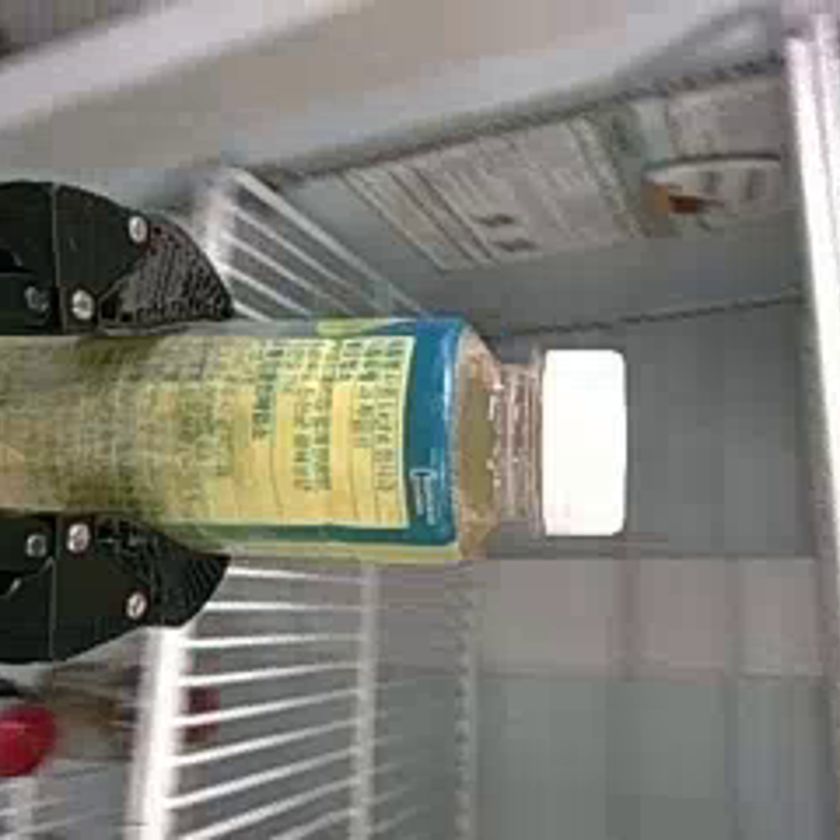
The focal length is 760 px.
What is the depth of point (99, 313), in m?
0.138
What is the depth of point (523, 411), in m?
0.158
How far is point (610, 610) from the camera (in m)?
0.593
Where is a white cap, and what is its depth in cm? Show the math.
Location: (586, 390)
Edges: (584, 351), (584, 533)
Size in the image = 533 − 351 = 182 px
Physical size ≈ 3.8 cm
Depth = focal length × physical size / size in the image = 760 × 3.8 / 182 = 15.9 cm
